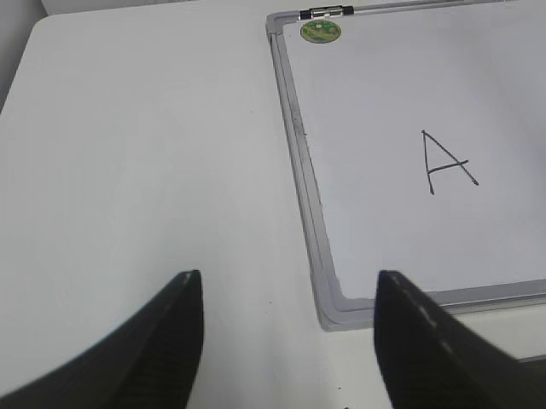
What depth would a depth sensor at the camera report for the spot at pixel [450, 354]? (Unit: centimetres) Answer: 7.6
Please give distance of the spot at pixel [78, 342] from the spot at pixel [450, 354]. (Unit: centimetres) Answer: 33.4
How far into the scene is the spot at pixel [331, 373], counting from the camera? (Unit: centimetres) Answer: 31.5
